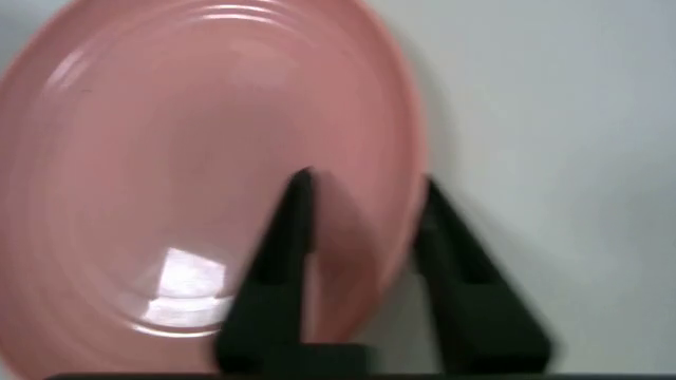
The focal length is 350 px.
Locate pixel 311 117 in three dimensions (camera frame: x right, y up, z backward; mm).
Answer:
(-11, 34, -162)

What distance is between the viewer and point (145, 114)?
0.570 feet

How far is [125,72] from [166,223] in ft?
0.264

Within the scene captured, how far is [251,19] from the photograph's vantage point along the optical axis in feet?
0.556

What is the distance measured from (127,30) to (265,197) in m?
0.115

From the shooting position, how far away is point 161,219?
16.8 cm

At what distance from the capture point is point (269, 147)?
0.164m

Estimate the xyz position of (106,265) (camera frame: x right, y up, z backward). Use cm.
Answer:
(-11.0, -3.7, -16.6)

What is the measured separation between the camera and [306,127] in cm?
16.2

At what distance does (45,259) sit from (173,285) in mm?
64

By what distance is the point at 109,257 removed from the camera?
0.167 meters

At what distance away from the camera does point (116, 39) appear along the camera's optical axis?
17.5 centimetres

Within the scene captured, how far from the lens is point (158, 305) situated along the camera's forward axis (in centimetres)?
15.7

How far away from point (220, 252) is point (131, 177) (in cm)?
6.5
